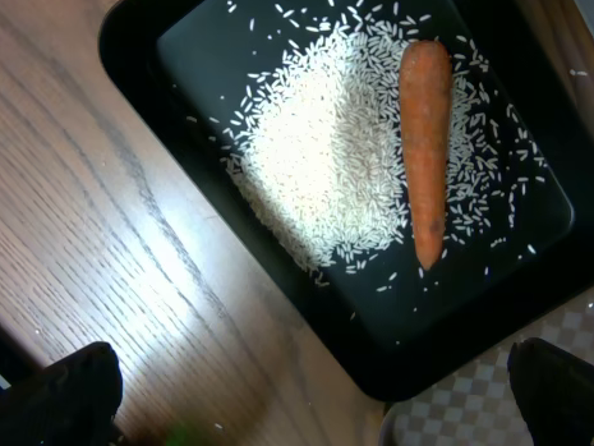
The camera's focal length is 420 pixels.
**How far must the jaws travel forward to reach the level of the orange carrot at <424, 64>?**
15.9cm.

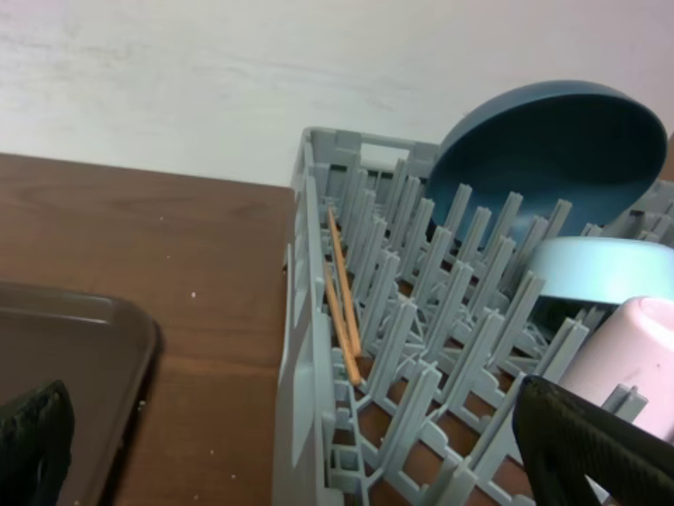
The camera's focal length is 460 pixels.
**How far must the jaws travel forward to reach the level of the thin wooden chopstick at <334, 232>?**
38.7cm.

